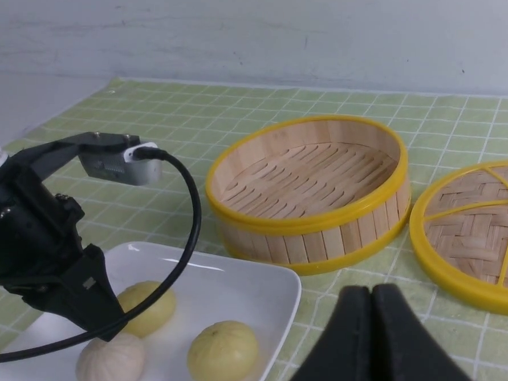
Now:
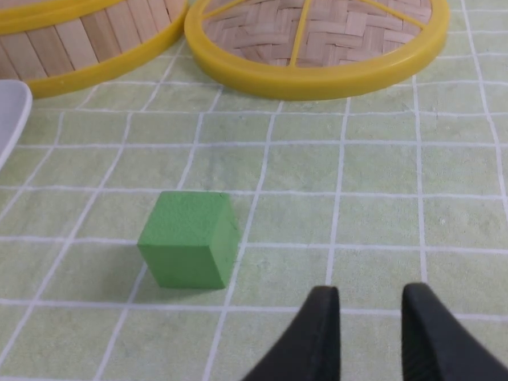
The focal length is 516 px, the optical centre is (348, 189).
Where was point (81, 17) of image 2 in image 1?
[340, 225]
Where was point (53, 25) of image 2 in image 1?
[321, 231]
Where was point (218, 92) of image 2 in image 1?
[433, 293]
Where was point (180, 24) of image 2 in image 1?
[405, 220]
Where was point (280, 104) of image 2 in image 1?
[487, 316]
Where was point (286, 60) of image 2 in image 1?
[495, 278]
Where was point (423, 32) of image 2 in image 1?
out of view
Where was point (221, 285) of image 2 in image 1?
out of view
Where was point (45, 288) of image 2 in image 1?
out of view
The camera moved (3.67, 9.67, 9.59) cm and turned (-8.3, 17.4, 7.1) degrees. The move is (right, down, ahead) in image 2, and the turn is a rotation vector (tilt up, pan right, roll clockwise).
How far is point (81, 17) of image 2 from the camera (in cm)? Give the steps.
In image 1: (340, 225)
Lens distortion: small
With the camera's turn undone = (340, 225) rotated by (8.3, -17.4, -7.1) degrees = (178, 161)
Disparity in y = 161 − 17 = 144 px
Pixels from centre = 161 − 189 = -28 px
Depth = (focal length × move down − pixels from centre × move ahead) / disparity = (516 × 9.67 − (-28) × 9.59) / 144 = (4989.72 − (-268.52)) / 144 = 5258.24 / 144 = 36.5 cm
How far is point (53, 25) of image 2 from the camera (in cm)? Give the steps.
In image 1: (321, 231)
Lens distortion: small
With the camera's turn undone = (321, 231) rotated by (8.3, -17.4, -7.1) degrees = (158, 169)
Disparity in y = 169 − 25 = 144 px
Pixels from centre = 169 − 189 = -20 px
Depth = (focal length × move down − pixels from centre × move ahead) / disparity = (516 × 9.67 − (-20) × 9.59) / 144 = (4989.72 − (-191.8)) / 144 = 5181.52 / 144 = 36.0 cm
